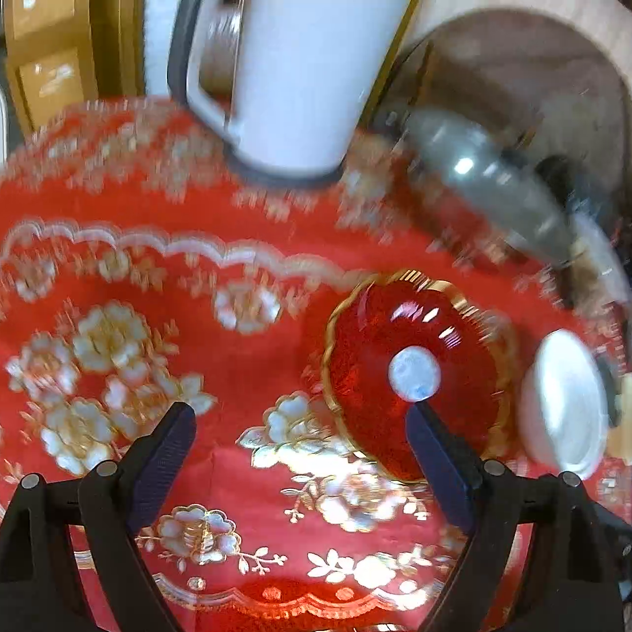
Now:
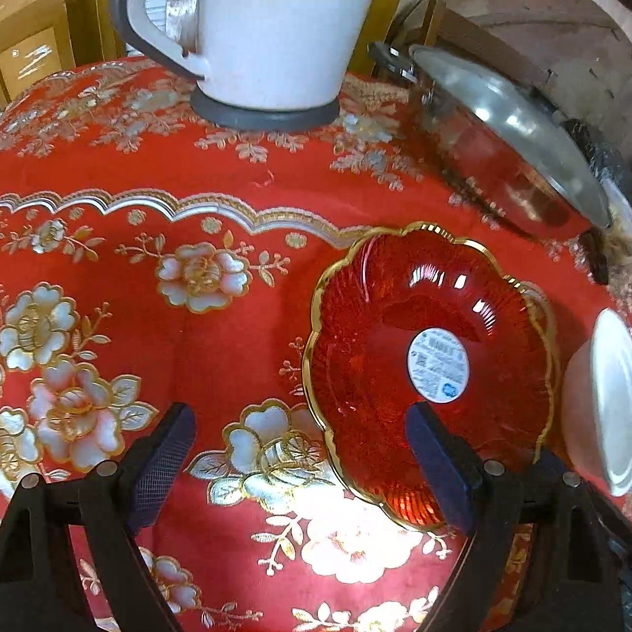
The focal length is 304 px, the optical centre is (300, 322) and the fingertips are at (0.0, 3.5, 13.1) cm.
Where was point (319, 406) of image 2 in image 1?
[335, 398]
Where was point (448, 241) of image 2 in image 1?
[422, 288]
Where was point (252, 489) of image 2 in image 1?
[282, 455]
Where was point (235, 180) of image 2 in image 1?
[266, 231]
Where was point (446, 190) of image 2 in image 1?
[426, 240]
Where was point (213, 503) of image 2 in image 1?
[255, 466]
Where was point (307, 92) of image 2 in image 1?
[320, 160]
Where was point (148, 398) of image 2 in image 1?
[210, 391]
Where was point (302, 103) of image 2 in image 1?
[316, 167]
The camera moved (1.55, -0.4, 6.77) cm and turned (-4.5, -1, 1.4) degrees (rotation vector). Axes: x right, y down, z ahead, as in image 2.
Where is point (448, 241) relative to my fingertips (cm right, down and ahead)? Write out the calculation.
Same point in image 1: (422, 288)
Lens distortion: too large to triangulate
Estimated depth ≈ 15.9 cm
Right of the camera ≈ 8.7 cm
Down from the camera ≈ -4.8 cm
From the fingertips = (right, down, depth) - fingertips = (8.7, -4.8, 15.9) - (0.0, 3.5, 13.1) = (8.7, -8.3, 2.8) cm
Between the fingers? no
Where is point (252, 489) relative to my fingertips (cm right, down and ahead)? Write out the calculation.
Same point in image 1: (282, 455)
Lens distortion: too large to triangulate
Estimated depth ≈ 12.1 cm
Right of the camera ≈ -2.1 cm
Down from the camera ≈ 7.5 cm
From the fingertips = (right, down, depth) - fingertips = (-2.1, 7.5, 12.1) - (0.0, 3.5, 13.1) = (-2.1, 4.0, -1.0) cm
Between the fingers? no
